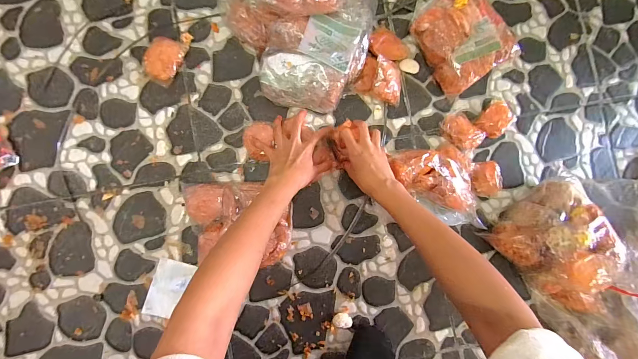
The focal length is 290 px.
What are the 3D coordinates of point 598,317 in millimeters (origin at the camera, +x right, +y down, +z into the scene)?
(482, 237, 501)

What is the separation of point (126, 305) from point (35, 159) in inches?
11.64

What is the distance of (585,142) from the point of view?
56.3cm

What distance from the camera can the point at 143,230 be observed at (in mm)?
501

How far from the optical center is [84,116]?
505 mm

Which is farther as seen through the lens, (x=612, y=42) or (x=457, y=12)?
(x=612, y=42)

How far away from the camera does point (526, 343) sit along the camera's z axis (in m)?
0.229

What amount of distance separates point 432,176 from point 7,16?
0.779 meters

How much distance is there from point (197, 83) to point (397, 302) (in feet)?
1.757

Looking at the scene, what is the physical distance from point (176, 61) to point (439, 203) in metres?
0.522

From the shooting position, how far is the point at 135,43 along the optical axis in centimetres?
50.8

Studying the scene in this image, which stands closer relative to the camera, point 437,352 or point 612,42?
point 437,352

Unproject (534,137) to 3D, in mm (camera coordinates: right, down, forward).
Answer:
(417, -81, 560)

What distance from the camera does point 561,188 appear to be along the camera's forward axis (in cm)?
49.0

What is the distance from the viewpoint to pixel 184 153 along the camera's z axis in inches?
20.33

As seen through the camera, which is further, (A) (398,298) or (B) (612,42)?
(B) (612,42)

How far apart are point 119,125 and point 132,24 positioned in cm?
18.6

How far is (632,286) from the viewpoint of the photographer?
0.443 metres

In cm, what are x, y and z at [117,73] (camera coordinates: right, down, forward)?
(-35.5, -18.6, 51.1)

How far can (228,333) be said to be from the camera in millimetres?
270

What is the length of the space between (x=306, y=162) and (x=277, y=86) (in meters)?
0.147
